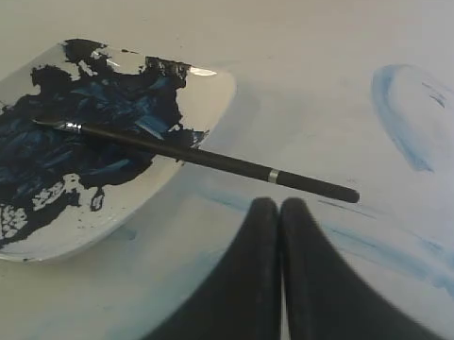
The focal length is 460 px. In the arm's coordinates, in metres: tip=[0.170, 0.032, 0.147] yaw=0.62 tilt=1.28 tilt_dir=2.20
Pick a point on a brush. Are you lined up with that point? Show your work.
Brush: at (213, 159)
Going straight down, the gripper lands: below the picture
Error right in the picture: about -0.045 m
Error up in the picture: about 0.171 m
Picture right, in the arm's axes = (cos(yaw), sin(yaw)) = (cos(0.62), sin(0.62)) = (0.814, 0.581)
Picture up, in the arm's axes = (-sin(yaw), cos(yaw)) = (-0.581, 0.814)
Move = error right * picture right + error up * picture up = -0.045 * (0.814, 0.581) + 0.171 * (-0.581, 0.814) = (-0.136, 0.113) m
Target = tip + move = (0.170, 0.032) + (-0.136, 0.113) = (0.034, 0.145) m
Distance to move = sqrt((-0.136)^2 + 0.113^2) = 0.177 m
Lined up (within 0.02 m)? 0.177 >= 0.02, so no
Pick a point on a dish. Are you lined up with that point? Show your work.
Dish: at (210, 97)
Going straight down, the gripper lands: below the picture
Error right in the picture: about -0.060 m
Error up in the picture: about 0.276 m
Picture right, in the arm's axes = (cos(yaw), sin(yaw)) = (cos(0.62), sin(0.62)) = (0.814, 0.581)
Picture up, in the arm's axes = (-sin(yaw), cos(yaw)) = (-0.581, 0.814)
Move = error right * picture right + error up * picture up = -0.060 * (0.814, 0.581) + 0.276 * (-0.581, 0.814) = (-0.209, 0.190) m
Target = tip + move = (0.170, 0.032) + (-0.209, 0.190) = (-0.039, 0.222) m
Distance to move = sqrt((-0.209)^2 + 0.190^2) = 0.282 m
Lined up (within 0.02 m)? 0.282 >= 0.02, so no
